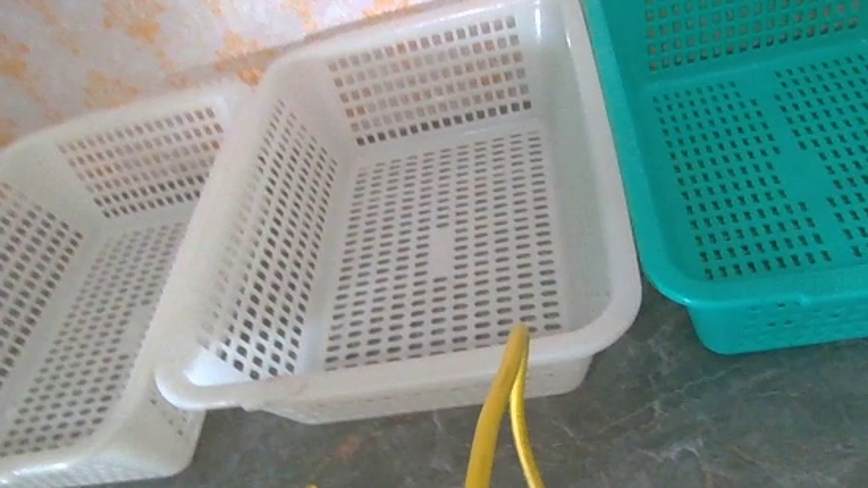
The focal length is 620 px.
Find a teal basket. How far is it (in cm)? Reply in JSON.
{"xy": [788, 75], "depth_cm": 50.3}
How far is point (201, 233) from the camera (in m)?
0.404
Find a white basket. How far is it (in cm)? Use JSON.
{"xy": [414, 195], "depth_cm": 52.6}
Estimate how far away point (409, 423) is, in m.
0.401
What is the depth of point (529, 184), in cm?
49.7
